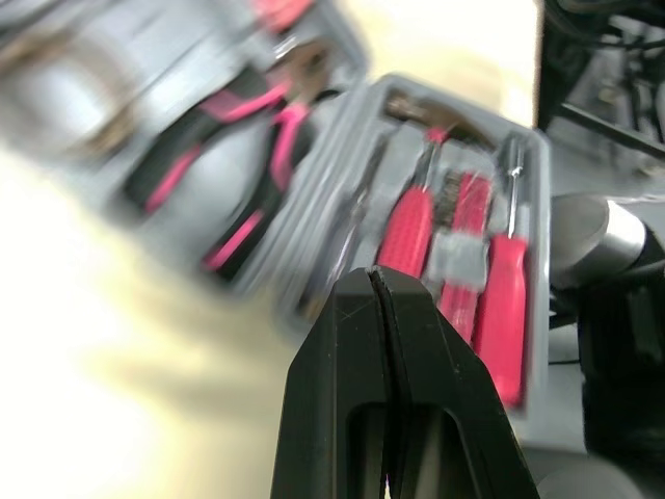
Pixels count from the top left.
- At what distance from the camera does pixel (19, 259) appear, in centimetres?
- approximately 15.7cm
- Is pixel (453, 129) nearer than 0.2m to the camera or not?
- nope
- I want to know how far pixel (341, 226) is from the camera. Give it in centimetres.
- approximately 19.9cm
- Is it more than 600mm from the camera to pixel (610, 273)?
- nope
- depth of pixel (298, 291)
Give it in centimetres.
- approximately 17.2cm
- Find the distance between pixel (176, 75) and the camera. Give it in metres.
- approximately 0.180m
